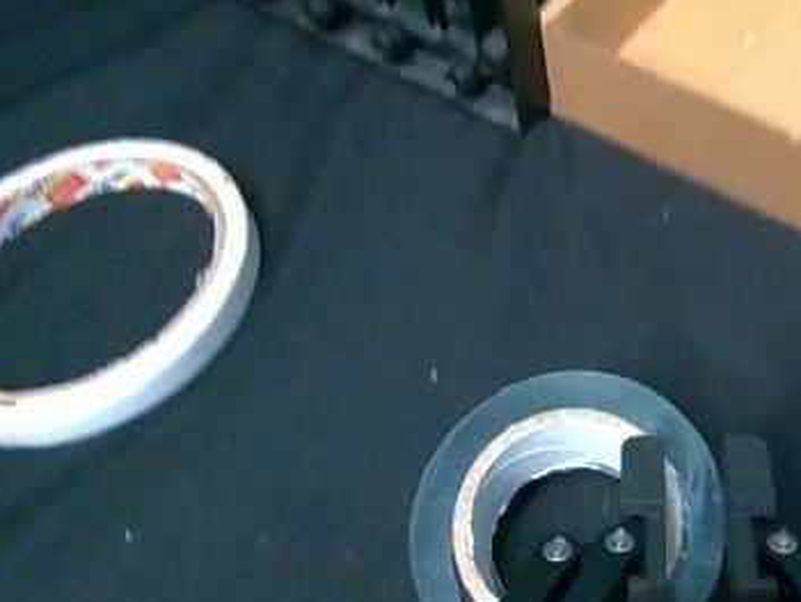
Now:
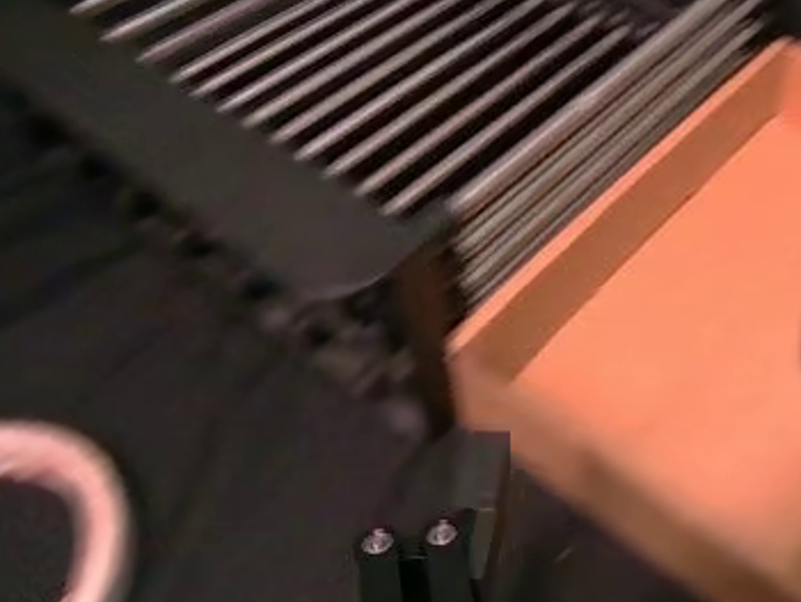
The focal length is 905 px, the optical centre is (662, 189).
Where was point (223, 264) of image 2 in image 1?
[295, 4]
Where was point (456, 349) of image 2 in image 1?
[549, 20]
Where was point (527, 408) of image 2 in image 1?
[624, 66]
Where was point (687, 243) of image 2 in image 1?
out of view
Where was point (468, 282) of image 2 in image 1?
out of view
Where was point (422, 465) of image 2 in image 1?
[521, 151]
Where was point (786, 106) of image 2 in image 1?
out of view
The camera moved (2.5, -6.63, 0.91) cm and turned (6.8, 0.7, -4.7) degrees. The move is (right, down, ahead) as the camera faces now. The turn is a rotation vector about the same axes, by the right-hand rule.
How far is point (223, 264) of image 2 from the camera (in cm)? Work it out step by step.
Same point in image 1: (295, 4)
Lens distortion: small
Corrected for the turn = (295, 4) rotated by (-6.8, -0.7, 4.7) degrees = (301, 84)
Parallax in y = 84 − 264 = -180 px
Pixels from centre = 84 − 189 = -105 px
Depth = (focal length × move down − pixels from centre × move ahead) ÷ parallax = (905 × (-6.63) − (-105) × 0.91) ÷ (-180) = (-6000.15 − (-95.55)) ÷ (-180) = -5904.6 ÷ (-180) = 32.8 cm
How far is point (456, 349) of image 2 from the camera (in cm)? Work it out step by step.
Same point in image 1: (549, 20)
Lens distortion: small
Corrected for the turn = (549, 20) rotated by (-6.8, -0.7, 4.7) degrees = (549, 120)
Parallax in y = 120 − 349 = -229 px
Pixels from centre = 120 − 189 = -69 px
Depth = (focal length × move down − pixels from centre × move ahead) ÷ parallax = (905 × (-6.63) − (-69) × 0.91) ÷ (-229) = (-6000.15 − (-62.79)) ÷ (-229) = -5937.36 ÷ (-229) = 25.9 cm
